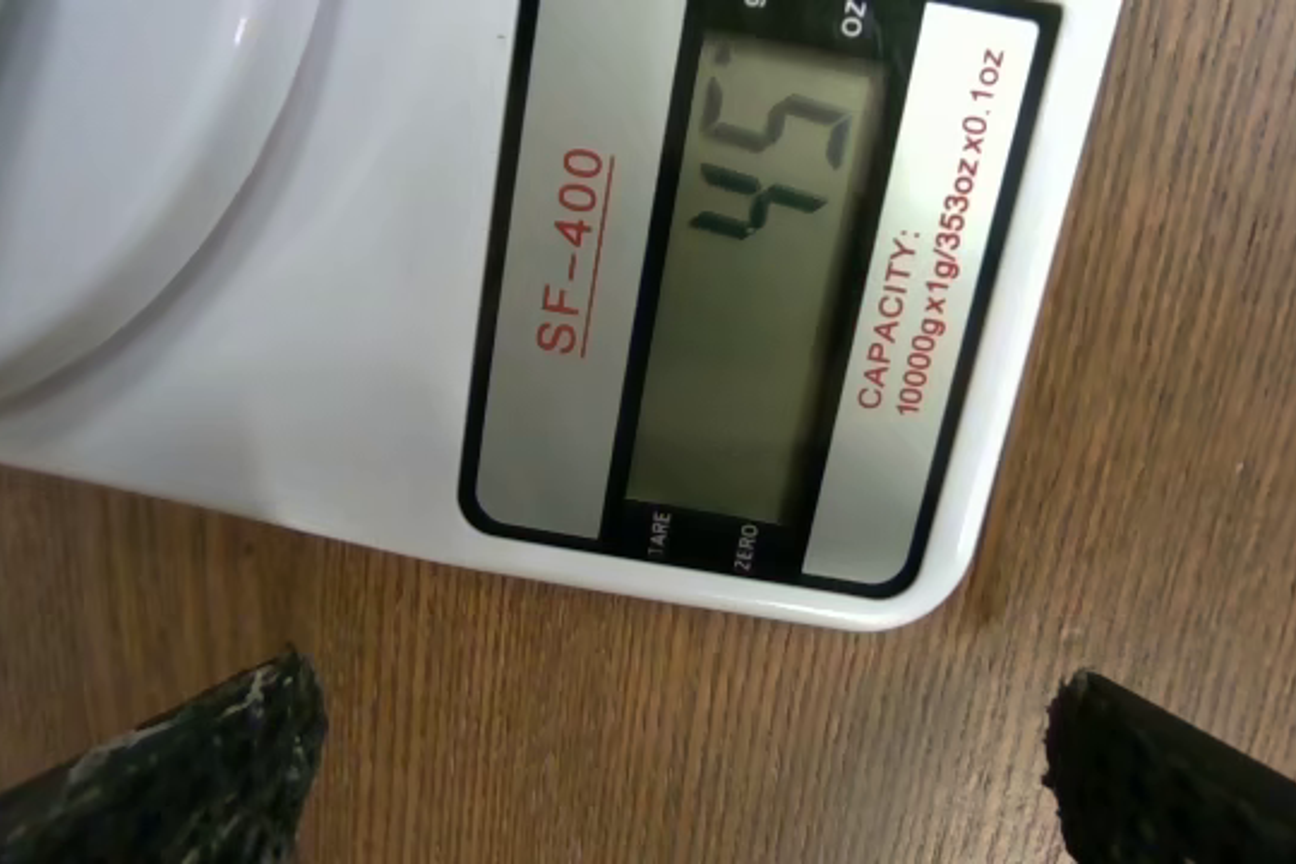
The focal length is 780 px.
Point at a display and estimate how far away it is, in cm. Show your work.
Position in the image: (786, 99)
Edge pixels: (713, 511), (795, 48)
Apparent span = sqrt((795 - 713)**2 + (511 - 48)**2) = 470 px
True span ~ 5.2 cm
Distance from the camera = focal length * true span / apparent span = 780 * 5.2 / 470 = 8.6 cm
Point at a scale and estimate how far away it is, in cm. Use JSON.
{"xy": [536, 289], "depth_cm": 8.7}
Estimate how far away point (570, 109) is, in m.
0.083
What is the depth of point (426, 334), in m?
0.088
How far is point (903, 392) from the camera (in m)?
0.090
